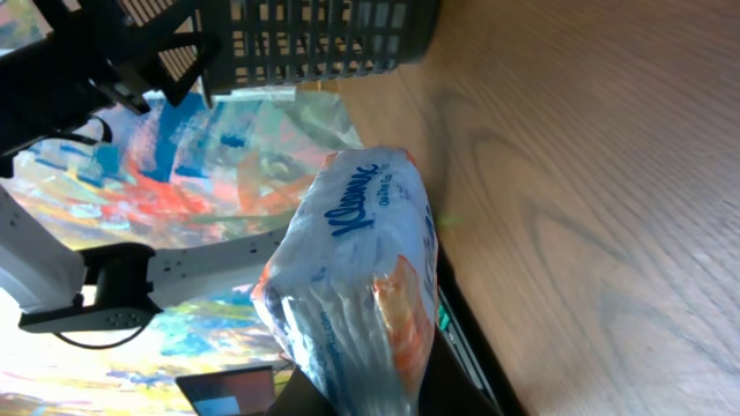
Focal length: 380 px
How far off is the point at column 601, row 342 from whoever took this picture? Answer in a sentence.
From the viewpoint of this photo, the point at column 601, row 342 is 0.273 meters away.
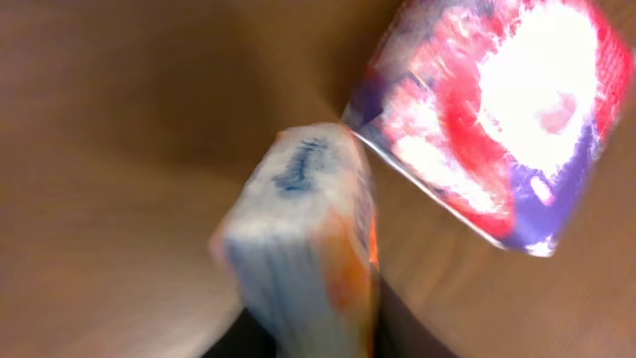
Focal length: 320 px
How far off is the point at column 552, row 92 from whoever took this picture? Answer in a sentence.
From the viewpoint of this photo, the point at column 552, row 92 is 0.146 meters away.
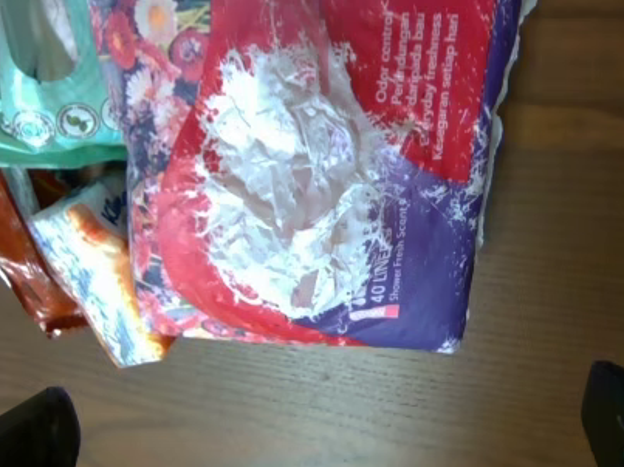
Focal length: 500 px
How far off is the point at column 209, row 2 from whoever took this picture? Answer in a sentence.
From the viewpoint of this photo, the point at column 209, row 2 is 0.132 meters away.
